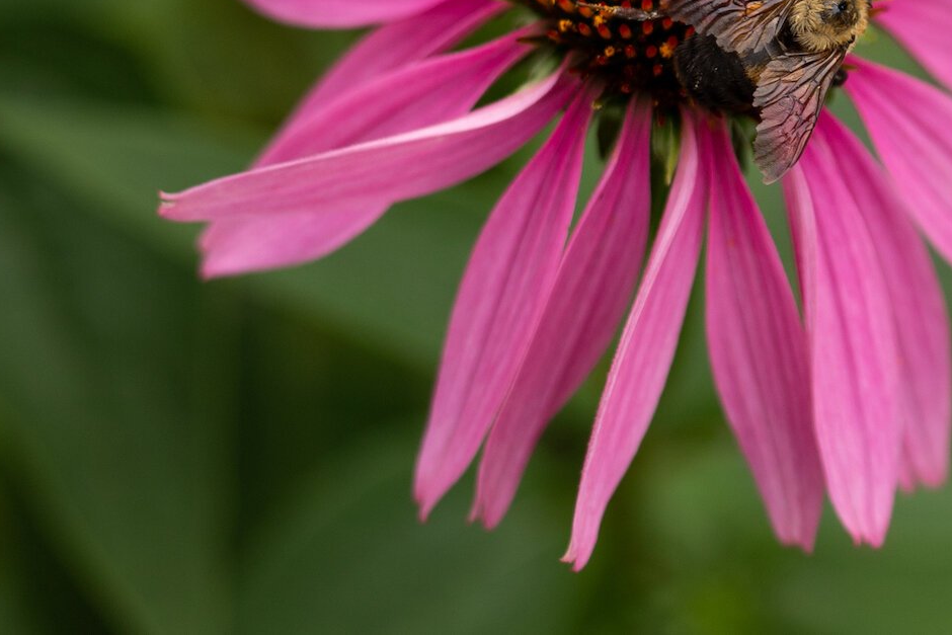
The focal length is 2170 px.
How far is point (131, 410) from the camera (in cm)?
22.8
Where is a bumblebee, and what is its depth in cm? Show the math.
Position in the image: (764, 48)
Endpoints: (592, 5), (839, 73)
Size in the image = √((839 − 592)² + (73 − 5)²) = 256 px
True size ≈ 2.3 cm
Distance = focal length × true size / size in the image = 2170 × 2.3 / 256 = 19.5 cm
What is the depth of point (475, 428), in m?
0.18
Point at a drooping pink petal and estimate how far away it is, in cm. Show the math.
Position in the image: (642, 351)
Endpoints: (577, 569), (694, 125)
Size in the image = √((694 − 577)² + (569 − 125)²) = 459 px
True size ≈ 3.7 cm
Distance = focal length × true size / size in the image = 2170 × 3.7 / 459 = 17.5 cm
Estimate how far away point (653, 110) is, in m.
0.20
